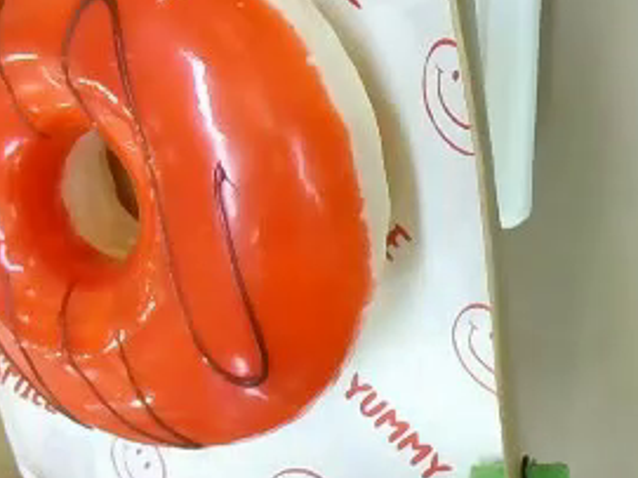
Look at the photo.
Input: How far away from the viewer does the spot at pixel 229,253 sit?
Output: 11.9 cm.
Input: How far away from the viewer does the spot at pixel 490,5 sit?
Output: 19.8 cm.
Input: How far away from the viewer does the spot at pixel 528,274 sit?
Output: 23.9 cm.
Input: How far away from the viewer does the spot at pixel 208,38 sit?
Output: 11.3 cm.
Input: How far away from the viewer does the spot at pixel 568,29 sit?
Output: 21.4 cm.
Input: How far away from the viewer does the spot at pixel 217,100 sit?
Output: 11.3 cm.
